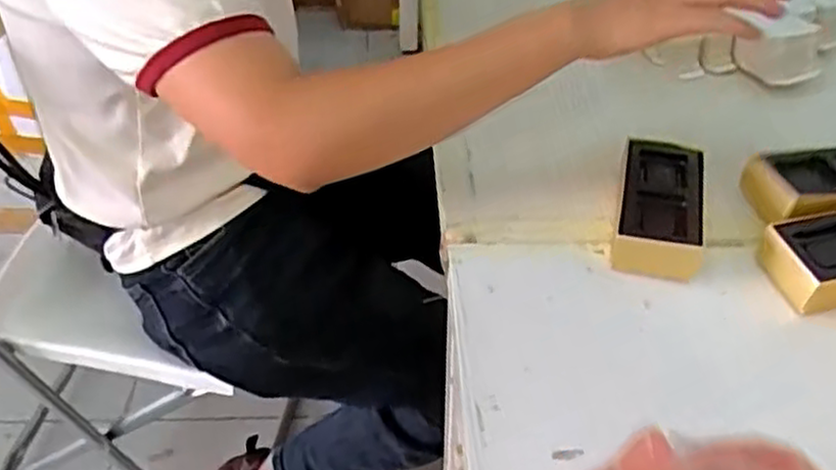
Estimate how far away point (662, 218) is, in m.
0.51
